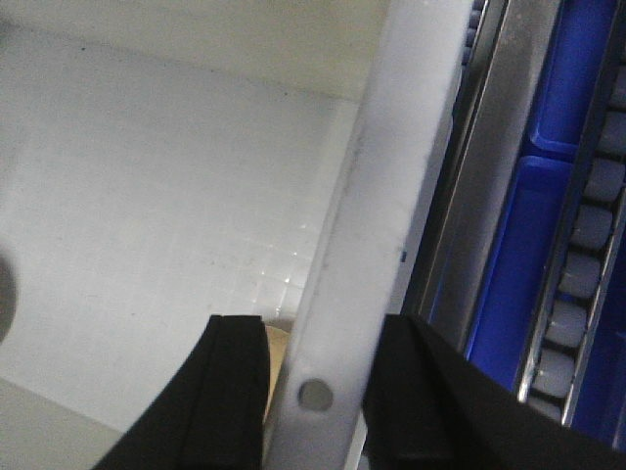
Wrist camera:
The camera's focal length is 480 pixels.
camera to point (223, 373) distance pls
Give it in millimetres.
93 mm.
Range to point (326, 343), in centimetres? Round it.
9 cm.
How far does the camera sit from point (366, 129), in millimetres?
102 mm.
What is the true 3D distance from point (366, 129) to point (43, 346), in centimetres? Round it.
35 cm.
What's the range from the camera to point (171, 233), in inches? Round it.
14 in.
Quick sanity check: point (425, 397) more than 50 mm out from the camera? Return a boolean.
True
